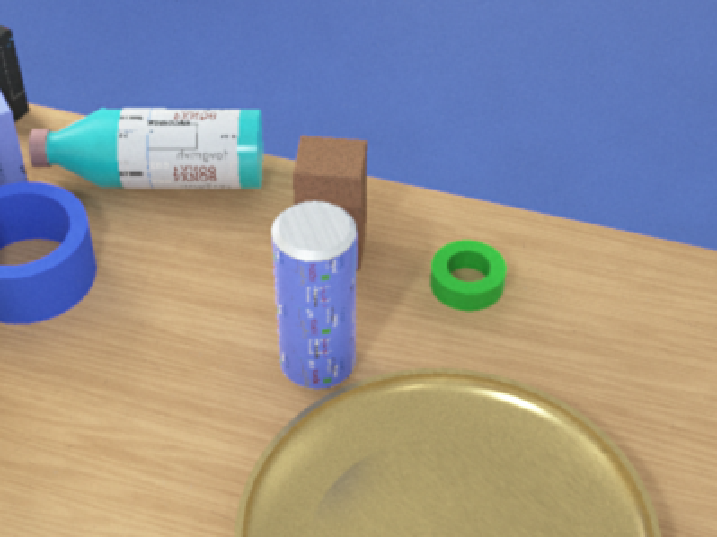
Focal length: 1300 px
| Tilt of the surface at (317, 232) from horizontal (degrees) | 0 |
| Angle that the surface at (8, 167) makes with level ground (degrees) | 90 |
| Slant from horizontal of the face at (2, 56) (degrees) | 90 |
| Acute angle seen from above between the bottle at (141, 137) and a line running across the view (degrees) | 0 |
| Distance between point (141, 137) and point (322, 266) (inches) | 10.1 |
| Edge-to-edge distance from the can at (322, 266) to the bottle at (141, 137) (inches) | 5.7 |
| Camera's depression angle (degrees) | 46 |
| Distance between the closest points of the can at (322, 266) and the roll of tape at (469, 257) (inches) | 3.1 |
